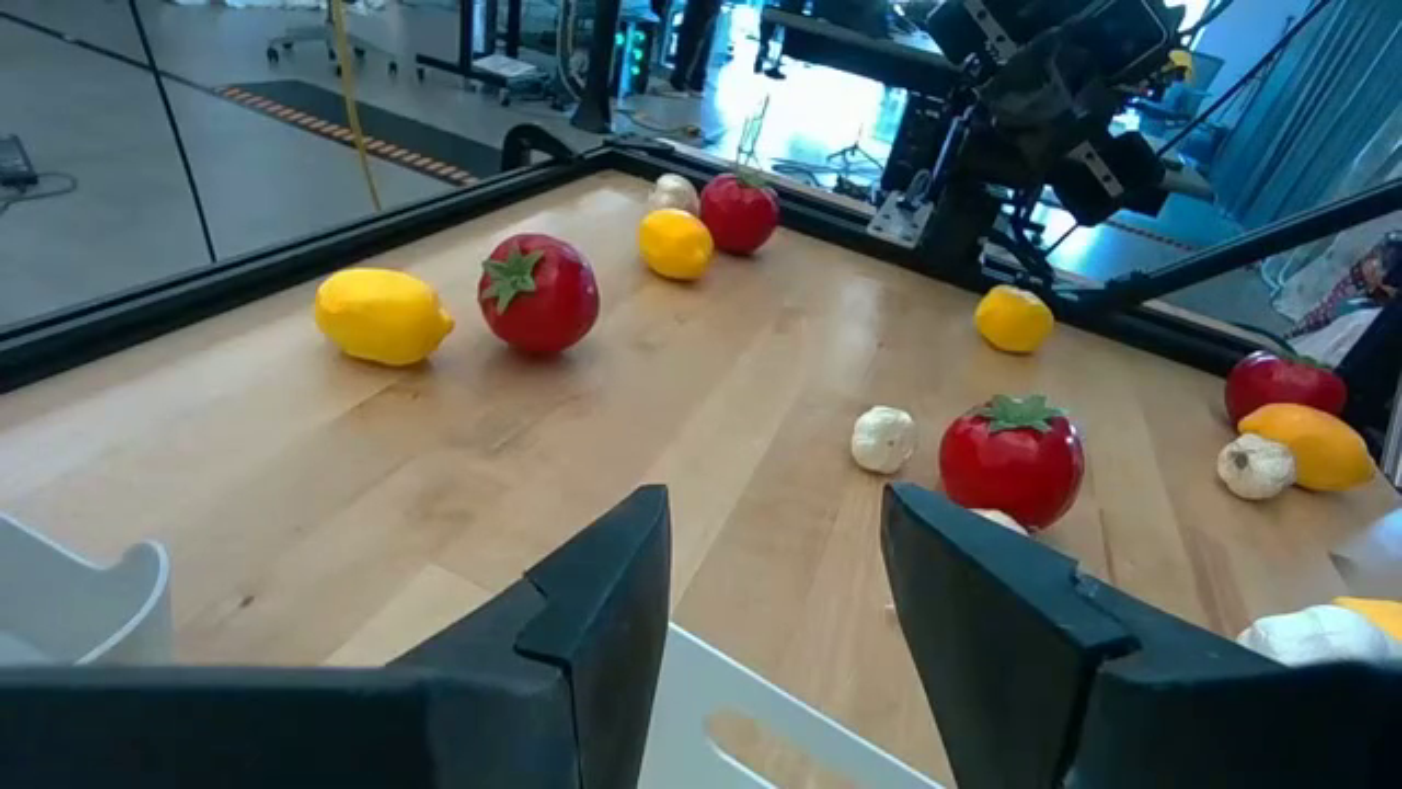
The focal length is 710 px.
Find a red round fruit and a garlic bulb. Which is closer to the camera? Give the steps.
Red round fruit: at (537, 288), depth: about 38.3 cm
Garlic bulb: at (1254, 461), depth: about 44.5 cm
Compare the depths: 38.3 < 44.5
Answer: red round fruit
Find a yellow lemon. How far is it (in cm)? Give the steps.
Pixel: (382, 318)
Edge pixels: (374, 359), (392, 271)
Apparent size = sqrt((392 - 374)^2 + (359 - 271)^2) = 90 px
Actual size: about 4.8 cm
Distance from the camera = focal length * actual size / apparent size = 710 * 4.8 / 90 = 37.9 cm
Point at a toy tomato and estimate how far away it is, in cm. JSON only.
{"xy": [1010, 446], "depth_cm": 34.6}
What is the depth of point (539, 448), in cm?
35.4
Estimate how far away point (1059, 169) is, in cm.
50.7
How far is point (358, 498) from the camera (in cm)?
30.0
